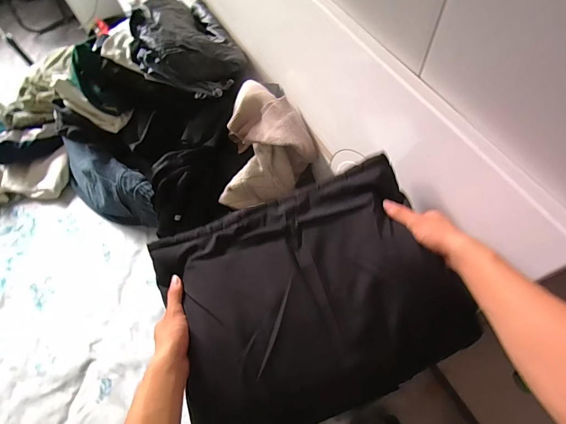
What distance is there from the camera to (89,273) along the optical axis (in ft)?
3.335

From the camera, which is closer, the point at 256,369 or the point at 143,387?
the point at 143,387

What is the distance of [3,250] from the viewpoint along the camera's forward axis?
1083mm

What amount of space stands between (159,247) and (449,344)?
466 millimetres

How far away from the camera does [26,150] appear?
3.709ft

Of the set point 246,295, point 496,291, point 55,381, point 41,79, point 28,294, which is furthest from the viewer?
point 41,79

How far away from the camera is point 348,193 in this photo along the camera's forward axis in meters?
0.536

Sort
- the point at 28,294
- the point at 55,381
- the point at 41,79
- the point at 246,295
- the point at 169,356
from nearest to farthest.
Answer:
the point at 169,356 → the point at 246,295 → the point at 55,381 → the point at 28,294 → the point at 41,79

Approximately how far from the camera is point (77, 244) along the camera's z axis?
1058mm

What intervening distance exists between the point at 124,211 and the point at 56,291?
12.22 inches

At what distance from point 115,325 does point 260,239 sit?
663mm

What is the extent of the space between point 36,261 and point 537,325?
1.252 meters

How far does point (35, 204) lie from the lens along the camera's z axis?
1132 millimetres

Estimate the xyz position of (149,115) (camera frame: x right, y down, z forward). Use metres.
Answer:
(-0.377, -0.272, 0.956)

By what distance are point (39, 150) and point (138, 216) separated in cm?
44.0

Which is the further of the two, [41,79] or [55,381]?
[41,79]

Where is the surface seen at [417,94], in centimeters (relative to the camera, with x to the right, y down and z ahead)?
(21.4, -18.8, 54.0)

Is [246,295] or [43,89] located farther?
[43,89]

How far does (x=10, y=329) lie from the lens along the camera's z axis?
96.8cm

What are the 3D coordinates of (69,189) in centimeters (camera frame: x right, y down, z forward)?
(-71.5, -7.6, 113.6)

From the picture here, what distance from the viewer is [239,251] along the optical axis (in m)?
0.526

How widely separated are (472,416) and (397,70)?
45.51 inches

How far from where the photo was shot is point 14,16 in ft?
6.425
